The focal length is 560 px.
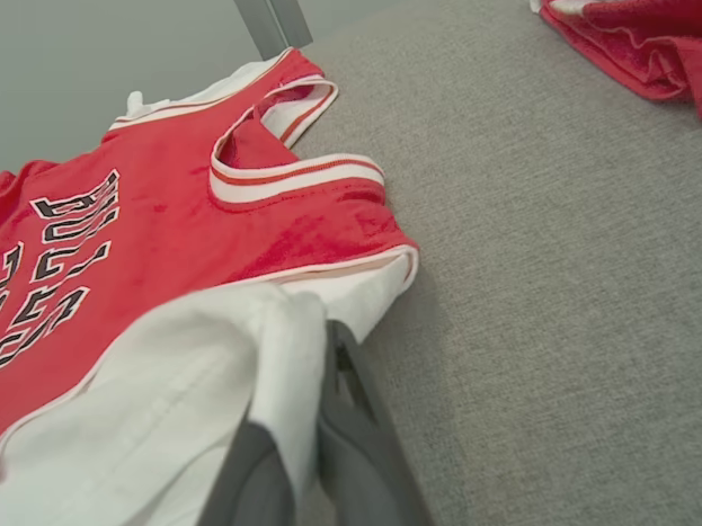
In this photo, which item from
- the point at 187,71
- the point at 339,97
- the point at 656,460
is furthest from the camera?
the point at 187,71

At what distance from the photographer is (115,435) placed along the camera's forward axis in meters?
0.114

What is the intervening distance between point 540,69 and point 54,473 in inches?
10.53

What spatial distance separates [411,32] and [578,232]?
0.740ft

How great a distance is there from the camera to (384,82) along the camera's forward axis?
33.1 cm

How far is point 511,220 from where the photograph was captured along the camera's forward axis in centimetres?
21.8

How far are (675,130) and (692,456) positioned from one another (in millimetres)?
128

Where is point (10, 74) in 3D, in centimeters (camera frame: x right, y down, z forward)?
(-45.7, -25.5, 72.1)

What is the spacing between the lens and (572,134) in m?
0.240

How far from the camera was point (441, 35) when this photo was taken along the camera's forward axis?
0.353m

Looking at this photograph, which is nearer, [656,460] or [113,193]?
[656,460]

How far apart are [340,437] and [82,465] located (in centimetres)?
7.4

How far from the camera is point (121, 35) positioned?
0.716 metres

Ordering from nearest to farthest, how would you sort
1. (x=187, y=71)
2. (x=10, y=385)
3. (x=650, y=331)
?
(x=650, y=331) → (x=10, y=385) → (x=187, y=71)

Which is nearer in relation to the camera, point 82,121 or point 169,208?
point 169,208

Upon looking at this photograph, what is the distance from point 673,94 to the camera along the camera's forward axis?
0.226 m

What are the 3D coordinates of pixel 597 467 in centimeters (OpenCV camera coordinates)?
(6.7, 5.6, 15.4)

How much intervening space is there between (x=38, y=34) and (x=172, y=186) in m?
0.553

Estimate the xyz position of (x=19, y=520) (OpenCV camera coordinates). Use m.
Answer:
(-0.077, 0.060, 0.119)

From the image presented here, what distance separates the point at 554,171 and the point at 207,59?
638mm

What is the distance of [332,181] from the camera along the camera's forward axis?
0.237 metres

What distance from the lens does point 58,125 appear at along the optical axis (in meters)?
0.770

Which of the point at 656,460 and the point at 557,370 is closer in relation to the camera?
the point at 656,460
